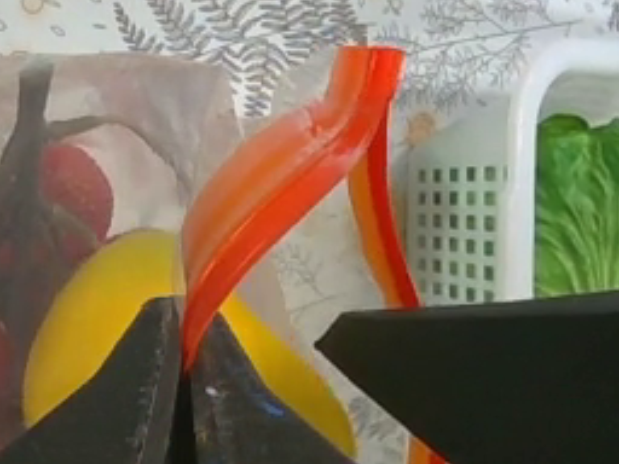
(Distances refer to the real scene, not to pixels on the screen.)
From point (392, 32) to point (443, 387) it is 29.3 cm.
The range from the camera to point (441, 312) is 20.8 cm.
The nearer to the camera, of point (593, 448) and point (392, 32), is point (593, 448).
Point (255, 15) lies at roughly 42.2 cm from the camera.
Point (511, 213) appears at a camera distance of 36.9 cm.
Point (458, 279) is at a depth of 40.4 cm.
Point (443, 387) lies at roughly 21.1 cm from the camera.
Point (593, 448) and point (511, 213) are 17.7 cm apart.
